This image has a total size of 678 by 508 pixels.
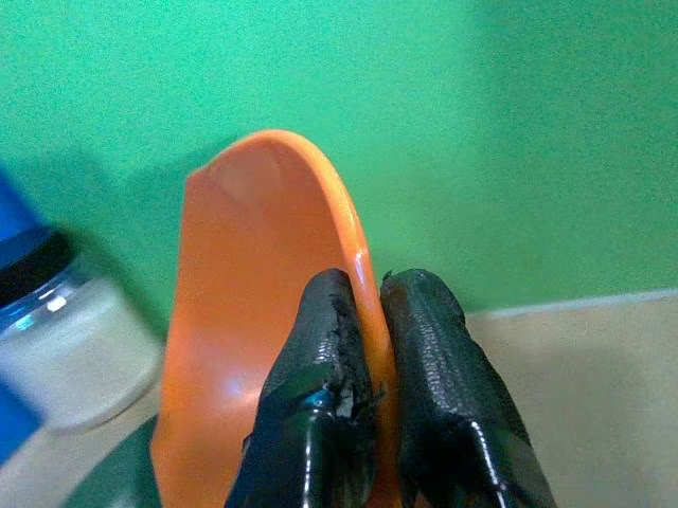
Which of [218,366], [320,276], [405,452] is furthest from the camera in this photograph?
[218,366]

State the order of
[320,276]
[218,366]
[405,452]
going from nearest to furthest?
[405,452], [320,276], [218,366]

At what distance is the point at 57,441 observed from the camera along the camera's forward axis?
1.468ft

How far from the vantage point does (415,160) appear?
32.8 cm

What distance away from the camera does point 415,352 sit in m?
0.07

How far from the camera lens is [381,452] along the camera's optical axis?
0.233ft

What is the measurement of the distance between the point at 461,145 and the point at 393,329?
0.27 m

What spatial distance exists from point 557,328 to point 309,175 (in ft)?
1.08

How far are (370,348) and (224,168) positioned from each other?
0.479 feet

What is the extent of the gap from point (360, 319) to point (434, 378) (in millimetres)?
20

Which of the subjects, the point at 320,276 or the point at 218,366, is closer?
the point at 320,276

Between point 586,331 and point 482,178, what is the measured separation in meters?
0.16

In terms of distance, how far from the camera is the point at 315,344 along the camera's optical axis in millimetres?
69

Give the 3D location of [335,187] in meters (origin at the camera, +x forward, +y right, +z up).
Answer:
(0.104, 0.000, 0.015)

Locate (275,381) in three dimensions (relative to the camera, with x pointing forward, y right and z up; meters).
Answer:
(0.067, -0.009, -0.020)

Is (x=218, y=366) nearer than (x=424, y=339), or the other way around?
(x=424, y=339)

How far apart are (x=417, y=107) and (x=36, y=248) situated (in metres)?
0.35

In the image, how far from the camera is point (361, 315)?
0.08m

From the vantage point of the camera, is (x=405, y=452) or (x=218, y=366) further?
(x=218, y=366)

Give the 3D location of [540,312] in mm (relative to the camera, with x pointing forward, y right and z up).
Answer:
(389, 184, -55)

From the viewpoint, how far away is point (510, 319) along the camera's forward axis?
0.40m

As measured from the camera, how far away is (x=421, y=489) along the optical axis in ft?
0.21

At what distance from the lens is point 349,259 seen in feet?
0.29
